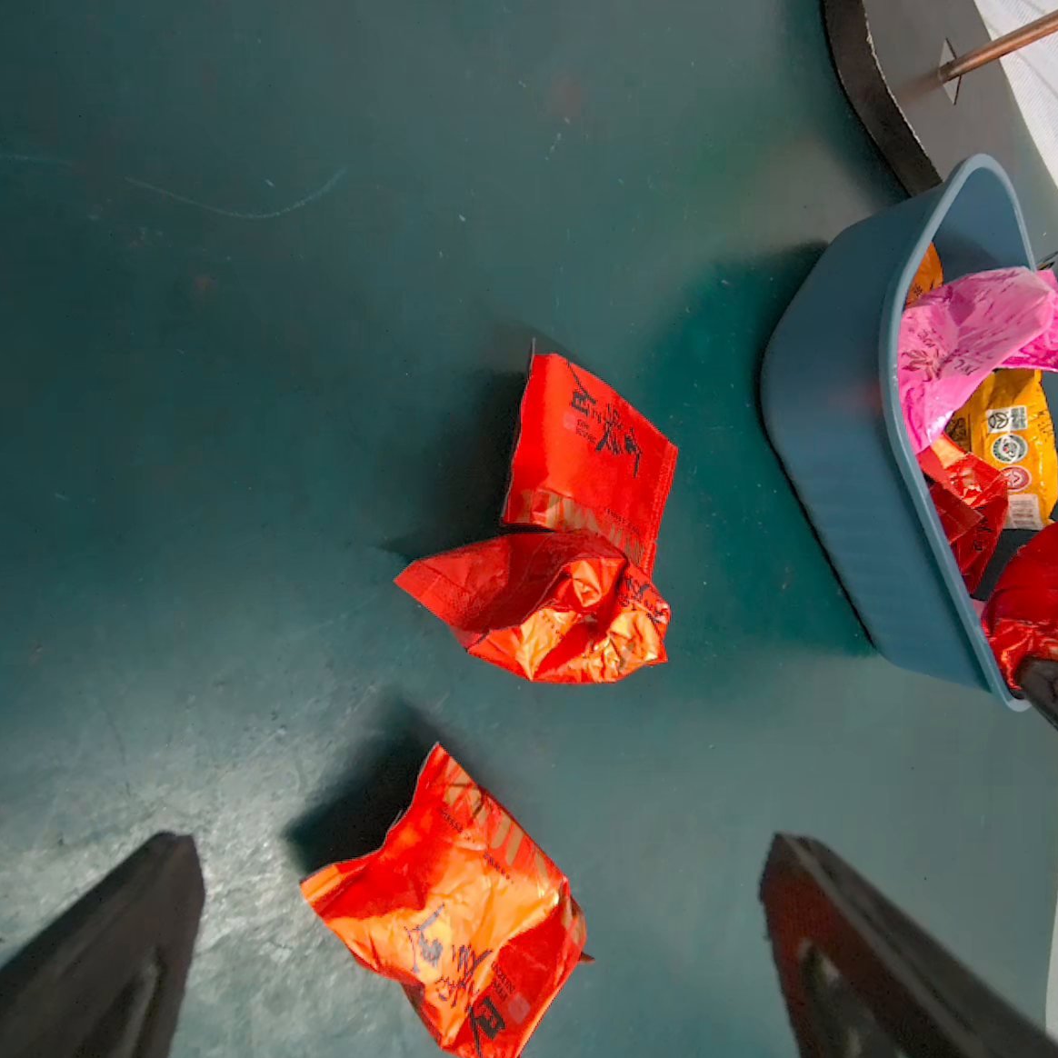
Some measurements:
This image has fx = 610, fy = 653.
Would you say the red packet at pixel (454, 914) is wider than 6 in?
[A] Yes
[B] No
B
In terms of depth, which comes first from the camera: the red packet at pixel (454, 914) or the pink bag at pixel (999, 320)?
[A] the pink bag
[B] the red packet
B
